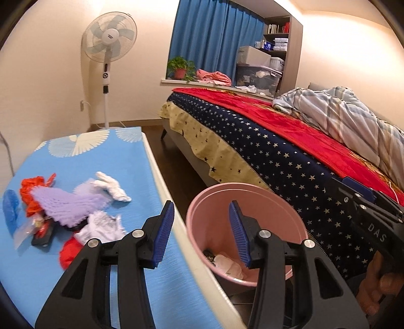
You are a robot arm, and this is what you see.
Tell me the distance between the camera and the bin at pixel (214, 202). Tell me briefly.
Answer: Somewhere near 14.0 inches.
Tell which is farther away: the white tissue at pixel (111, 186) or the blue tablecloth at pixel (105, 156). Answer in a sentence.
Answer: The farther one is the blue tablecloth.
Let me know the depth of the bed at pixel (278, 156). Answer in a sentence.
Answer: It's 13.3 inches away.
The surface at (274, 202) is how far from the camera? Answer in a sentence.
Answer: The surface at (274, 202) sits about 13.6 inches away.
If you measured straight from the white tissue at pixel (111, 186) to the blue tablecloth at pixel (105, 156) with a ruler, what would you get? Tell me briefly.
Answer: Looks like 7.0 inches.
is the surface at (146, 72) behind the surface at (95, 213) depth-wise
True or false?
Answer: true
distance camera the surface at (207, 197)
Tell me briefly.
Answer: Roughly 13.2 inches from the viewpoint.
